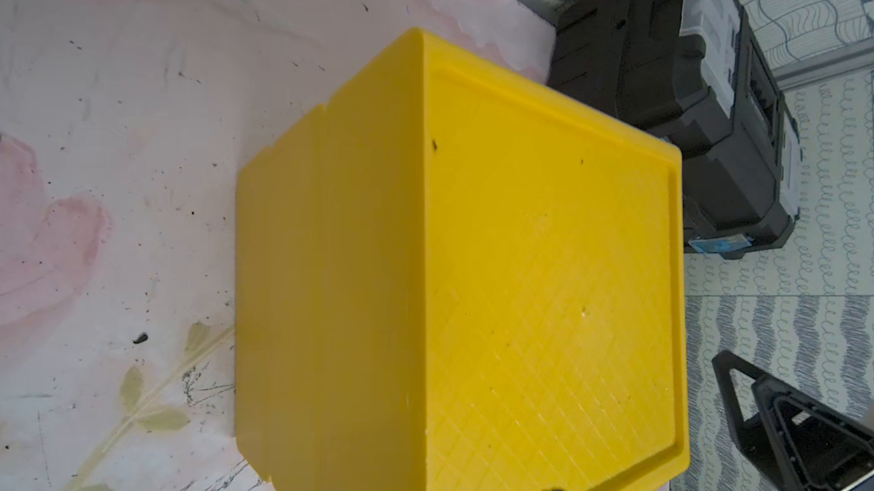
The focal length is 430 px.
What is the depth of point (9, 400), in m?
0.23
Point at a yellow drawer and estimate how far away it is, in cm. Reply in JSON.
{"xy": [462, 273], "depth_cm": 15.7}
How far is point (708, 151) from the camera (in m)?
0.43
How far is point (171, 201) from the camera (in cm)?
28.2
